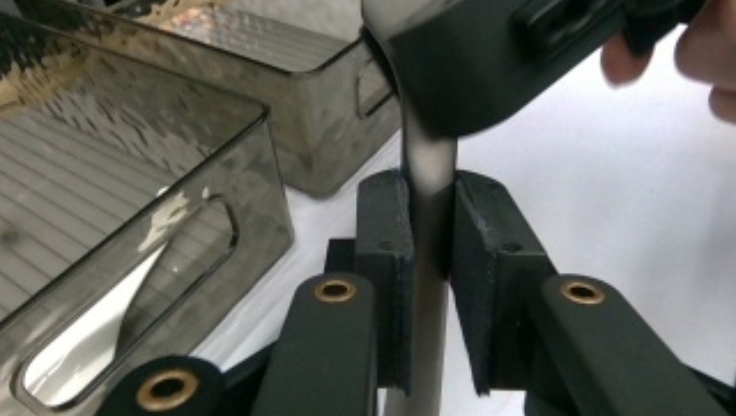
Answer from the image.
Q1. Point (x=330, y=191) vs point (x=371, y=247), which is nearer the lens?
A1. Point (x=371, y=247).

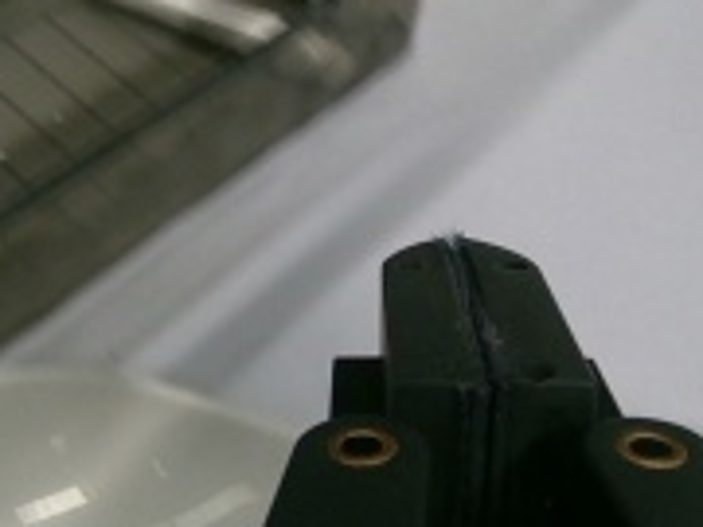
Q2. Point (x=83, y=435) vs point (x=540, y=259), which is nearer the lens?
A2. Point (x=83, y=435).

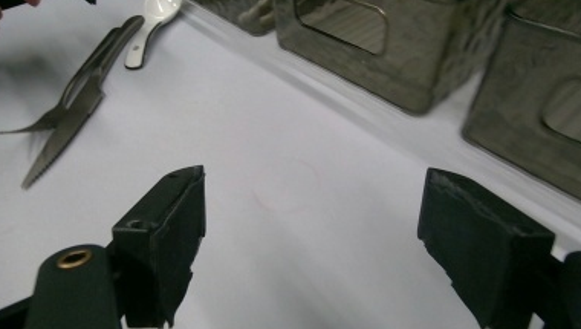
Q3. The fork at (x=107, y=48) vs the knife at (x=58, y=143), which is nearer the lens?
A3. The knife.

